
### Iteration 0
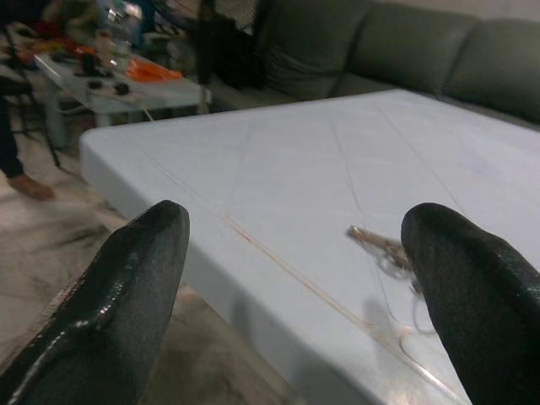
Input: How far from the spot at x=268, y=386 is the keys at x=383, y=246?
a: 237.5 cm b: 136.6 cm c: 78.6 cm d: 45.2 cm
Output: c

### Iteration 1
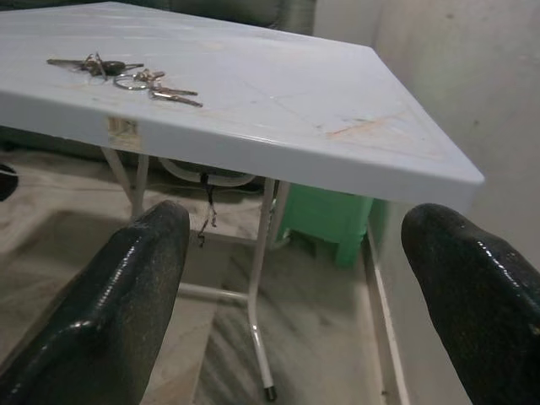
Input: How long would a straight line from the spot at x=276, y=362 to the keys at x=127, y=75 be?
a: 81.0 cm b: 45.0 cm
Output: a
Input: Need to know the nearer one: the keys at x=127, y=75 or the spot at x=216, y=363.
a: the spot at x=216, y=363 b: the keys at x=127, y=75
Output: b

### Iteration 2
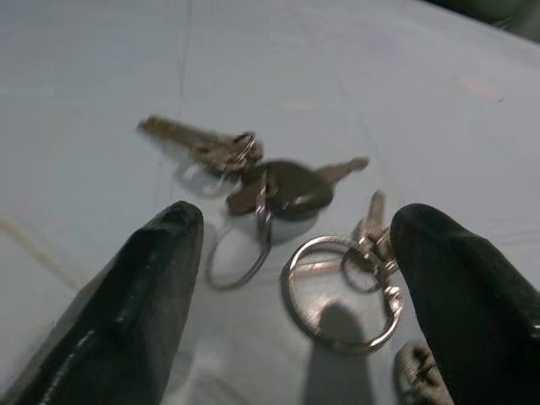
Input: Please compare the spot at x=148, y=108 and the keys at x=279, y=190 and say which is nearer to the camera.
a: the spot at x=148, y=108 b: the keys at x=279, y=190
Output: b
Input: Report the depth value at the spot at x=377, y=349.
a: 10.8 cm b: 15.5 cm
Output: a
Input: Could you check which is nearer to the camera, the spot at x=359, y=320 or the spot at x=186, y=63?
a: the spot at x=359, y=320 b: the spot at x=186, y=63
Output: a

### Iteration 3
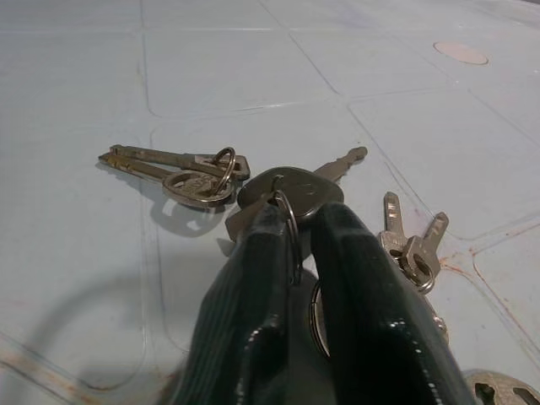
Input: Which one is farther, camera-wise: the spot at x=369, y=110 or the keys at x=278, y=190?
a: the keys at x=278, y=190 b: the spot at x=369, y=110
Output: b
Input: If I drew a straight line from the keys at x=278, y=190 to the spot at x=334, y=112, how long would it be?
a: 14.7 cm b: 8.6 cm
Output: b
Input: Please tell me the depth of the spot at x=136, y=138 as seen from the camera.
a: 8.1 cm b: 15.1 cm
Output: b
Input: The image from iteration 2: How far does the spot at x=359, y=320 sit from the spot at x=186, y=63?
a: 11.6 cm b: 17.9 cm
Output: b
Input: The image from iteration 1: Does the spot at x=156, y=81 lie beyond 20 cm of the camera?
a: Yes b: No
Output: a
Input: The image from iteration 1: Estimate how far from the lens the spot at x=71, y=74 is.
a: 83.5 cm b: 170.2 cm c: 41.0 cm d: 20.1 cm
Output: c
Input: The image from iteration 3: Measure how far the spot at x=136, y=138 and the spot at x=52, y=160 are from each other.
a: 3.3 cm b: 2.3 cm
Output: a
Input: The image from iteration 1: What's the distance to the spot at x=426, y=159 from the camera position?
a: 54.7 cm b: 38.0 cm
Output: b
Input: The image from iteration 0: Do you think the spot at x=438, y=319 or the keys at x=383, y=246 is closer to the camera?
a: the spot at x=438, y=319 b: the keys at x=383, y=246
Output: a
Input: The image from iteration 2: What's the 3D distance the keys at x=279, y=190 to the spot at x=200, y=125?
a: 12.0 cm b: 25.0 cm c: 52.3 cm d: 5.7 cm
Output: d
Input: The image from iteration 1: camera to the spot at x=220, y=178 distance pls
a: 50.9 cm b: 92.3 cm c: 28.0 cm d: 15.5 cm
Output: b
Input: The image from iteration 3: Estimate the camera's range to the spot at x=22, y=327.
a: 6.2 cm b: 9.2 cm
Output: b
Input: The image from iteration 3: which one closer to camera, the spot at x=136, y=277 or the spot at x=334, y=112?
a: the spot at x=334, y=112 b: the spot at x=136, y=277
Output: b
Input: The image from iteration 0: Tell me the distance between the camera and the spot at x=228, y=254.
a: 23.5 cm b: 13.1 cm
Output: a
